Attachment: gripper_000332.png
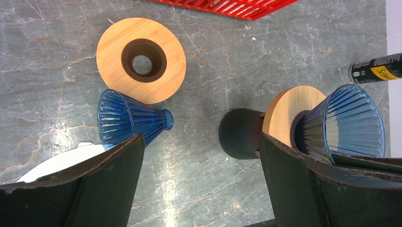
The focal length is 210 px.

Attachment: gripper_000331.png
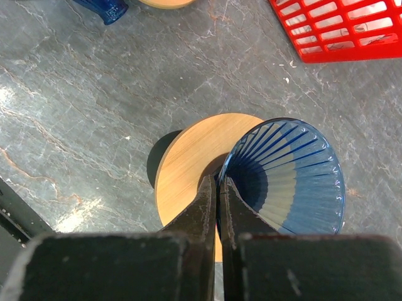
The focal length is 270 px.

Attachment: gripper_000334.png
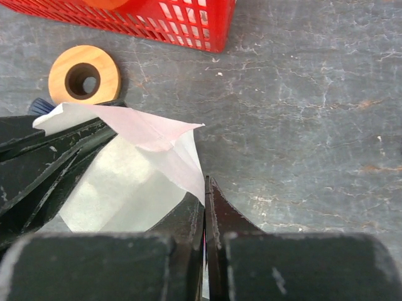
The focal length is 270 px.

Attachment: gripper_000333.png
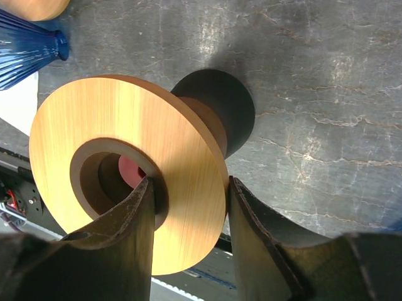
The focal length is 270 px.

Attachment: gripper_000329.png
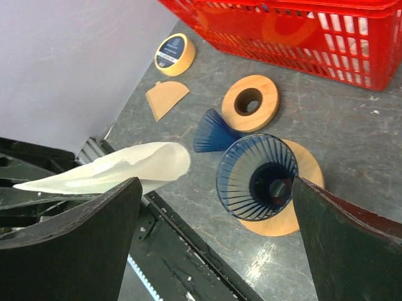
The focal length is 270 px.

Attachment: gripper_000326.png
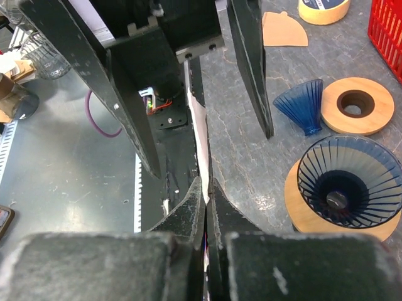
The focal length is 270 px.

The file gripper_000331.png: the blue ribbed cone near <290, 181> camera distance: 18 cm
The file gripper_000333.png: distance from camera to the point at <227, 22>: 24 cm
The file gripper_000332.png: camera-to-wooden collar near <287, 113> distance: 23 cm
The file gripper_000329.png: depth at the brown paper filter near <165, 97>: 71 cm
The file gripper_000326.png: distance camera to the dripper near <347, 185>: 30 cm
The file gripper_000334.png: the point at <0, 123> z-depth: 11 cm
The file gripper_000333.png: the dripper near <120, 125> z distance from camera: 13 cm
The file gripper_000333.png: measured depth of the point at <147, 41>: 28 cm
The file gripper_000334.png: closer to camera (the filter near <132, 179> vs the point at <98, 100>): the filter near <132, 179>
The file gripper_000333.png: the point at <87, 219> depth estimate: 16 cm
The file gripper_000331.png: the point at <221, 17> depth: 34 cm
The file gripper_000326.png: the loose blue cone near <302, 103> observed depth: 45 cm
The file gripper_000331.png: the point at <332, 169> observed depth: 17 cm
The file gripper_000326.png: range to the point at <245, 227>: 8 cm
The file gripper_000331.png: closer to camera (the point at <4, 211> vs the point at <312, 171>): the point at <312, 171>
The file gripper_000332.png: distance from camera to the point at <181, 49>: 30 cm
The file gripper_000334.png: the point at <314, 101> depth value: 42 cm
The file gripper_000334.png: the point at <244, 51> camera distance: 44 cm
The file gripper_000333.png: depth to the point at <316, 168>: 27 cm
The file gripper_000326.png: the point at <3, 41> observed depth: 122 cm
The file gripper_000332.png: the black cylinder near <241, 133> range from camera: 31 cm
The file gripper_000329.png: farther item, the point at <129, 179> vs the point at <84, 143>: the point at <84, 143>
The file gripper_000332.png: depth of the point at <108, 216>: 9 cm
